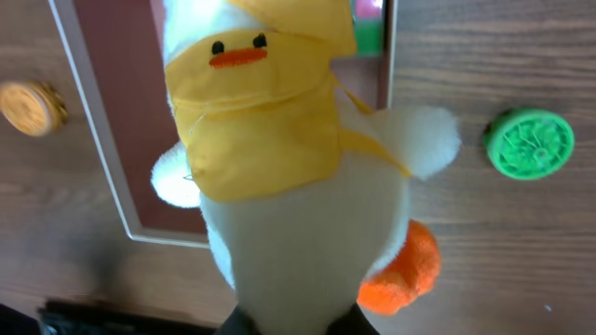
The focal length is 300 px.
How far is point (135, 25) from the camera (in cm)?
23.1
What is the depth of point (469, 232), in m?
0.276
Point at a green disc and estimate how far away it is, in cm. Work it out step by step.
Position in the image: (528, 138)
Endpoints: (529, 108), (529, 180)
Apparent span = 180 - 108 = 72 px
Real span: about 5.2 cm
Depth = focal length * real span / apparent span = 300 * 5.2 / 72 = 21.7 cm
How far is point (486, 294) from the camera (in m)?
0.300
